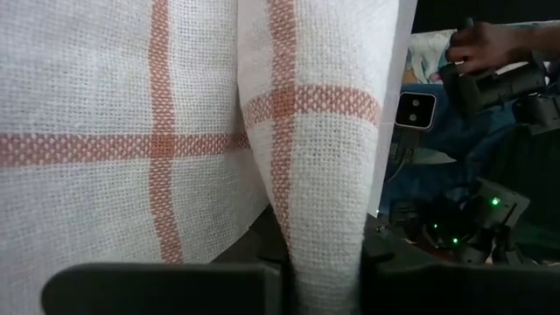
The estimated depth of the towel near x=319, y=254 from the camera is 6.7 cm.
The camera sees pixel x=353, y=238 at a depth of 6.7 cm.
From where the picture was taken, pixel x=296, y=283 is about 6.9 cm away.
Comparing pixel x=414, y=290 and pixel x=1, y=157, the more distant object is pixel x=1, y=157.
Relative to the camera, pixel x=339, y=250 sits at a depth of 6.7 cm.
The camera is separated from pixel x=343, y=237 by 6.8 cm.
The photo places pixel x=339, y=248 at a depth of 6.8 cm.
